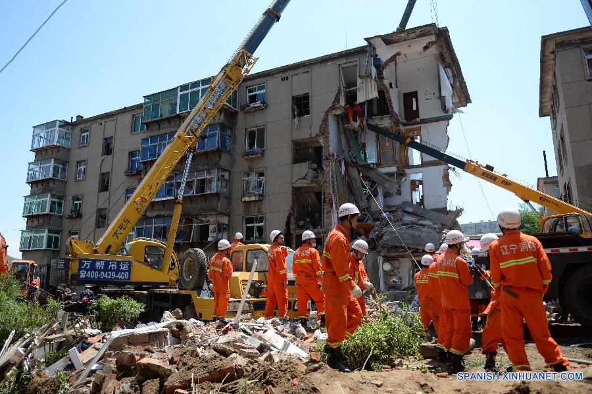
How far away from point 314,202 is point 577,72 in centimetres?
1360

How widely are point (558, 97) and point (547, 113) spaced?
645 cm

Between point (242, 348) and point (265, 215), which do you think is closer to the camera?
point (242, 348)

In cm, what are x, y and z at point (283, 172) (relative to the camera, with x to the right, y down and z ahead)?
(-68, -132, 2156)

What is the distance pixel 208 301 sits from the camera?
390 inches

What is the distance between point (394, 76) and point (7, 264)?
19554 mm

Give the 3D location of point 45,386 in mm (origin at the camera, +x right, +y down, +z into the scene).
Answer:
(-3912, 2961, 6387)

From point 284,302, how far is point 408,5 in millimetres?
19224

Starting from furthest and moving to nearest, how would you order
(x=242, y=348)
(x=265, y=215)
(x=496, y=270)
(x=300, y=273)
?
(x=265, y=215), (x=300, y=273), (x=242, y=348), (x=496, y=270)

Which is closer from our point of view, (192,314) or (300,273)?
(300,273)

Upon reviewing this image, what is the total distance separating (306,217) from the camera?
22438mm

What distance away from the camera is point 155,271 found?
13.0m

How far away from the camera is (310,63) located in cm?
2189

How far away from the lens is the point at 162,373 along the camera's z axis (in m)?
5.26

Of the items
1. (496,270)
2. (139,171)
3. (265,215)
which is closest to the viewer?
(496,270)

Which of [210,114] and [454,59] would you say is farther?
[454,59]

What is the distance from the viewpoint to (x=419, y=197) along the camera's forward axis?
73.1ft

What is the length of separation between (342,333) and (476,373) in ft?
5.37

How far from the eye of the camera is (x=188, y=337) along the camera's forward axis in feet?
23.7

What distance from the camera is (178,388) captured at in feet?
15.8

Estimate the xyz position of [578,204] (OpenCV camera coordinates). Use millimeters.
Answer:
(11601, 297, 16781)

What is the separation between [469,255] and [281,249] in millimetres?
9031

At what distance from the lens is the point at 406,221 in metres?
17.8
